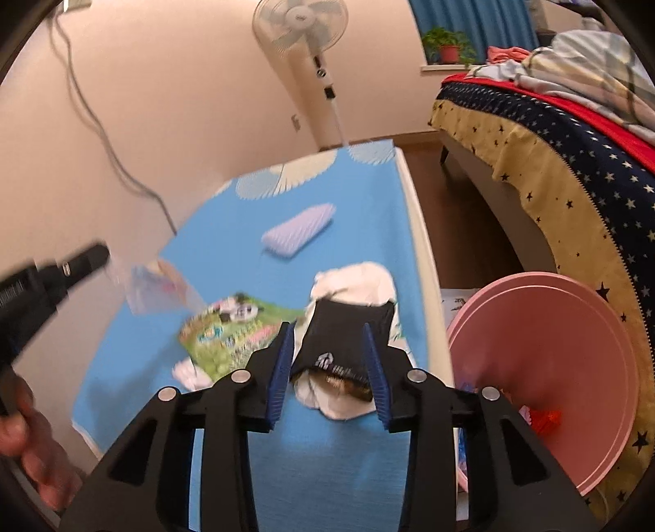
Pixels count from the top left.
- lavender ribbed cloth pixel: (298, 233)
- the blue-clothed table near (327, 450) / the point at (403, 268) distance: 6.6 inches.
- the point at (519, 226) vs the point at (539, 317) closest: The point at (539, 317).
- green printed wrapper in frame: True.
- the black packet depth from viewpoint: 6.4 inches.
